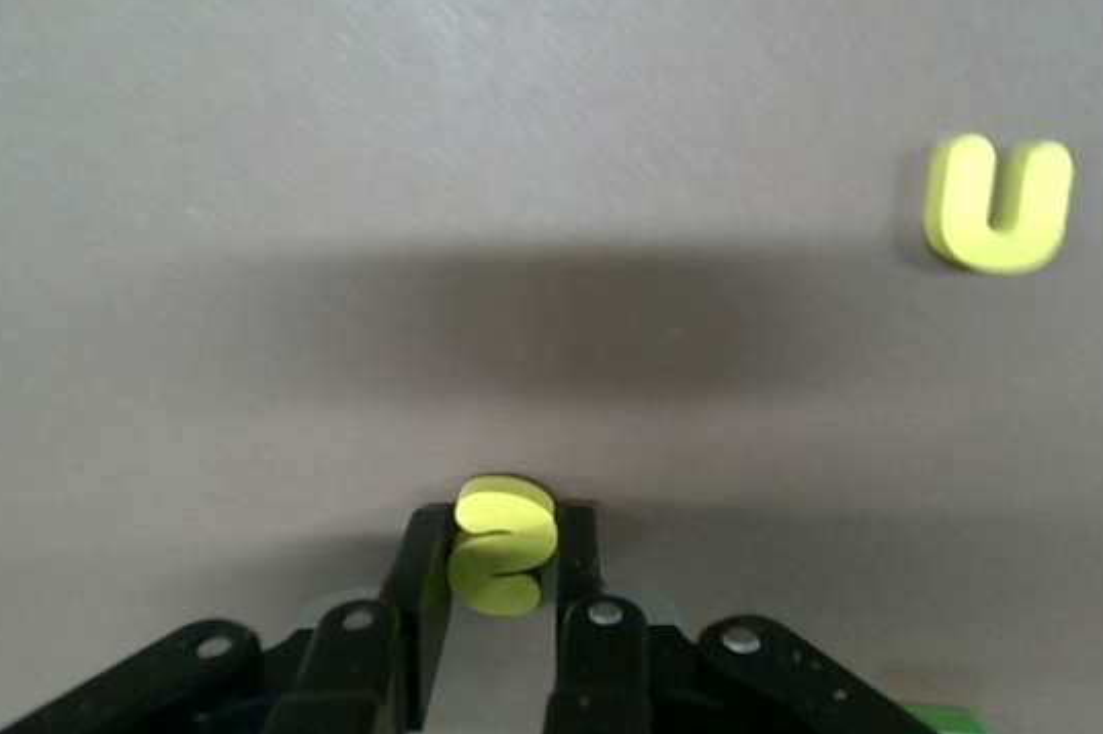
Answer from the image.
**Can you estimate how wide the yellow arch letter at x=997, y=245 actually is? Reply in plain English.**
The yellow arch letter at x=997, y=245: about 2.6 centimetres.

